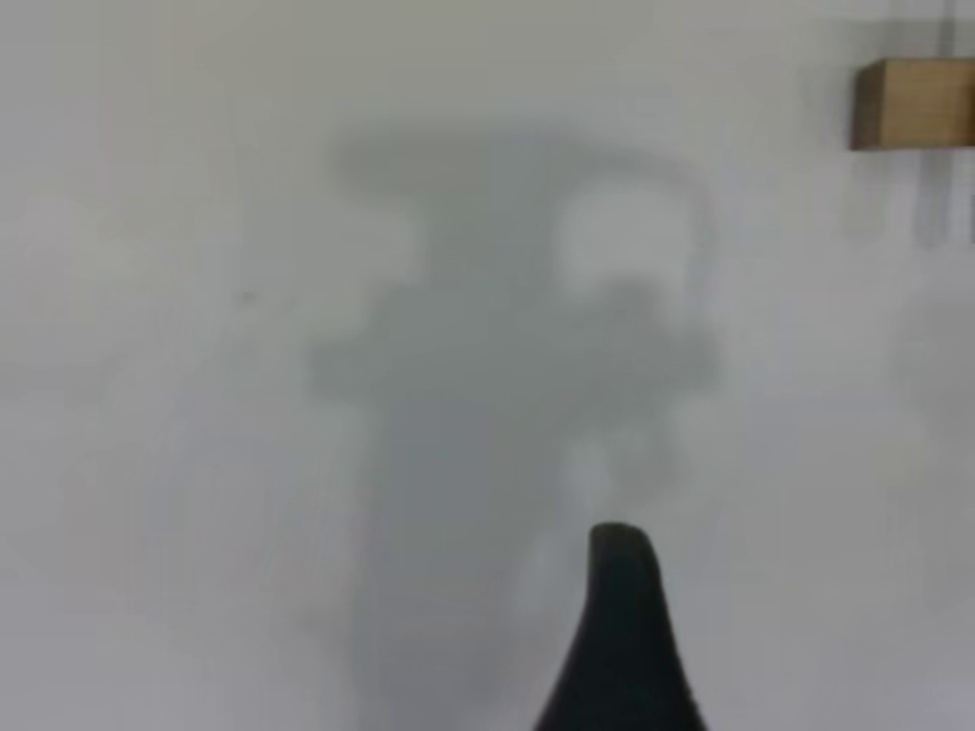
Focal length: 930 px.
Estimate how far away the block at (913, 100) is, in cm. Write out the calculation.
Actual size ≈ 3.0 cm
Opposite edges: (913, 58), (913, 146)
Size in the image = 146 - 58 = 88 px
Depth = focal length * actual size / size in the image = 930 * 3.0 / 88 = 31.7 cm
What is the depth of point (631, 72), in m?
0.361
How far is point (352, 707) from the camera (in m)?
0.398
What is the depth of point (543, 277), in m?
0.371
